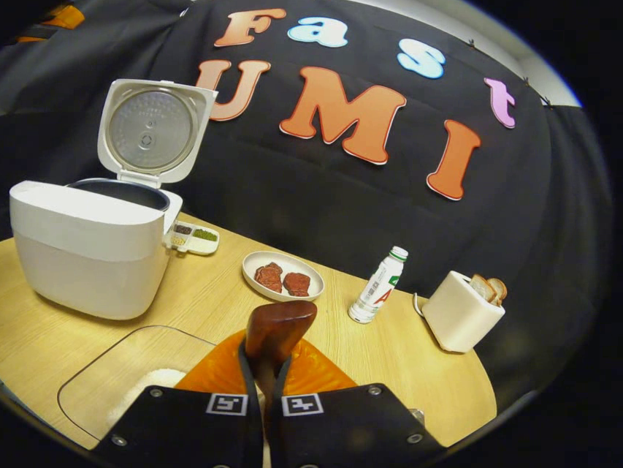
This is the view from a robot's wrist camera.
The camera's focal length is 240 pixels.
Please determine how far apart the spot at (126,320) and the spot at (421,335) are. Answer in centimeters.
Around 59.5cm

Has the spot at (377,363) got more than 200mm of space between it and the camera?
Yes

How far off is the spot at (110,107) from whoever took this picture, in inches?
Around 9.4in

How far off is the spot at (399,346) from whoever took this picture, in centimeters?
Around 41.1cm

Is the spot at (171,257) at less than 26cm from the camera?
No

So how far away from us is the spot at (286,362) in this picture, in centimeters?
Around 10.3cm

